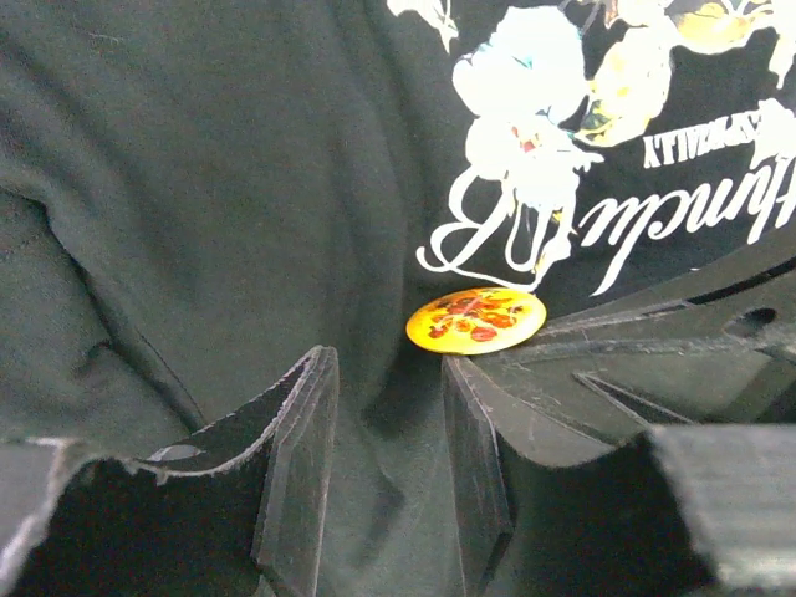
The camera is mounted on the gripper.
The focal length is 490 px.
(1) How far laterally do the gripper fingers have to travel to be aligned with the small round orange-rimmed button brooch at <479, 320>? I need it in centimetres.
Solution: 2.8 centimetres right to line up with the small round orange-rimmed button brooch at <479, 320>.
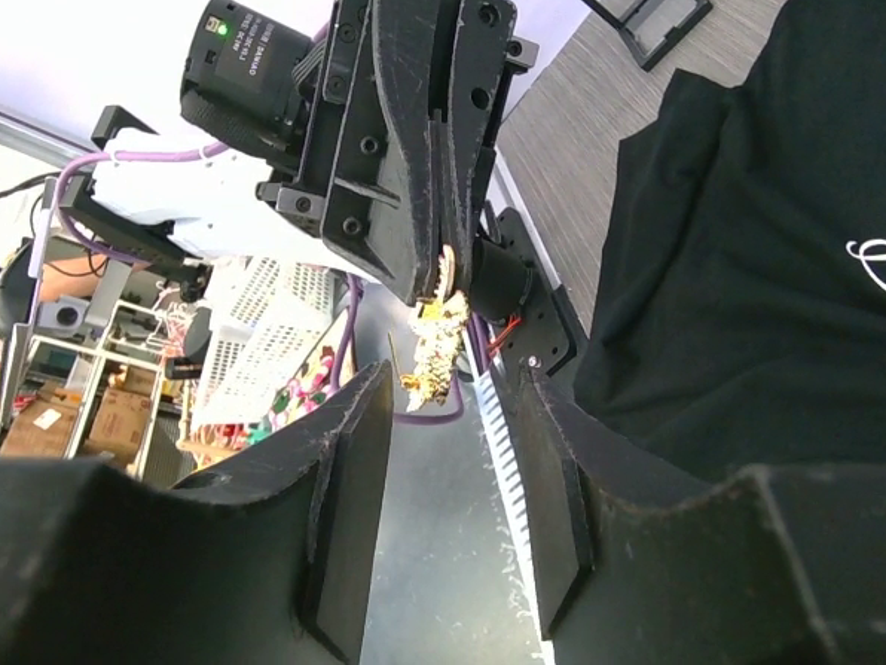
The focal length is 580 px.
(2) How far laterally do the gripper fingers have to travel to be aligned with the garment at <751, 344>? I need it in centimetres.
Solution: 17.0 centimetres right to line up with the garment at <751, 344>.
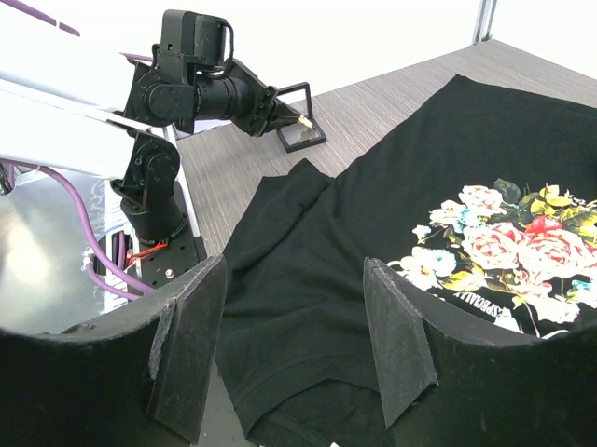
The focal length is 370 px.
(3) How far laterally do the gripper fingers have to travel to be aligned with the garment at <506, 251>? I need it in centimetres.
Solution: 23.0 centimetres right to line up with the garment at <506, 251>.
